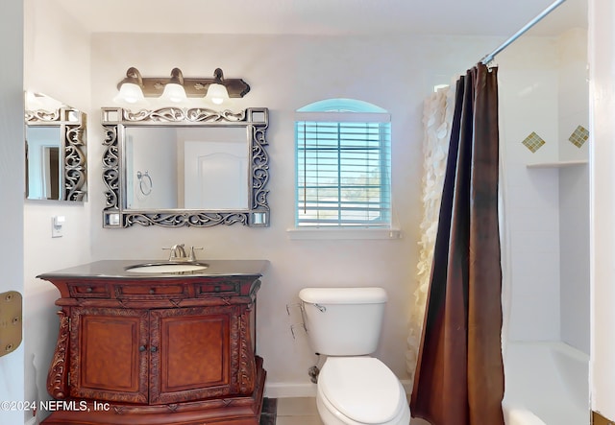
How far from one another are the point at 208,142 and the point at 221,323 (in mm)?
1111

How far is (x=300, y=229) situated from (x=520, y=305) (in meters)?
1.50

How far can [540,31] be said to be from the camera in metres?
2.05

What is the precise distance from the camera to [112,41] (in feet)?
6.74

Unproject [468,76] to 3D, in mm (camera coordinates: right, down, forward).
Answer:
(769, -652, 1547)

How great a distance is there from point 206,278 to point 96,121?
1.31 metres

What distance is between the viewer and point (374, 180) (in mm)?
2133

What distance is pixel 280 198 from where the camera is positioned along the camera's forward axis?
209cm

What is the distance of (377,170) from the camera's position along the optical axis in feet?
7.01

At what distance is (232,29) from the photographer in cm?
202

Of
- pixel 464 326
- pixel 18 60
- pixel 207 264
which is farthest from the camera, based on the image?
pixel 207 264

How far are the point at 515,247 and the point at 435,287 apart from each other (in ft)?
2.69

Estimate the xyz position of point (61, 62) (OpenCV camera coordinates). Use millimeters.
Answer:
(-1382, -841, 1816)

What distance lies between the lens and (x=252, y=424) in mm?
1617

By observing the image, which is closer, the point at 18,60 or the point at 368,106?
the point at 18,60

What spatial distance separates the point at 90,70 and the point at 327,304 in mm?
2064

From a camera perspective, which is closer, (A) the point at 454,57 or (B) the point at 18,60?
(B) the point at 18,60

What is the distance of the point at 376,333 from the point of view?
1880mm

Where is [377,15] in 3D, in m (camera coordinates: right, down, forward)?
(0.41, -1.16, 1.90)

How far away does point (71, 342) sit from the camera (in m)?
1.61

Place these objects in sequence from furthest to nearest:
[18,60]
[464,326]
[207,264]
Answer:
[207,264] → [464,326] → [18,60]

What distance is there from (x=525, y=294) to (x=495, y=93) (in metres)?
1.35

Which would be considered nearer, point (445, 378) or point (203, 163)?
point (445, 378)
